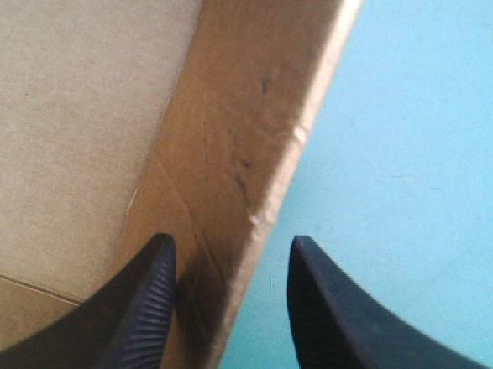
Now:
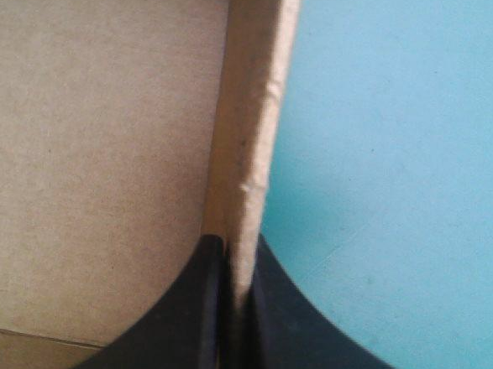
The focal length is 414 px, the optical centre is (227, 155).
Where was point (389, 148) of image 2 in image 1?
[345, 109]
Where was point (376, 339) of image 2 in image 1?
hidden
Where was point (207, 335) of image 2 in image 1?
on the gripper
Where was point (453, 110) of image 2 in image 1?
[404, 75]
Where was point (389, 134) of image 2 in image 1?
[345, 96]
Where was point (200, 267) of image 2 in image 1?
on the gripper
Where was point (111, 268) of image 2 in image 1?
[79, 221]
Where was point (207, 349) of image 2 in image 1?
on the gripper
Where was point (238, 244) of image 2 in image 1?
moved
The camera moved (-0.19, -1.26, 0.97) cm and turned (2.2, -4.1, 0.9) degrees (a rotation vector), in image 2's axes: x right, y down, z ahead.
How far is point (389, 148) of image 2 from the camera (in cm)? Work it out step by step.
Same point in image 1: (345, 109)
Lens distortion: small
Without the rotation = (345, 109) rotated by (-2.2, 4.1, -0.9) degrees = (377, 122)
Shift in y = 122 - 148 = -26 px
Pixels from centre = 122 - 155 = -33 px
Depth = (focal length * move down - pixels from centre * move ahead) / shift = (414 * (-1.26) - (-33) * 0.97) / (-26) = (-521.64 - (-32.01)) / (-26) = -489.63 / (-26) = 18.8 cm
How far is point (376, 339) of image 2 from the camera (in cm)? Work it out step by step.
Same point in image 1: hidden, so can't triangulate
Depth ~ 19.7 cm
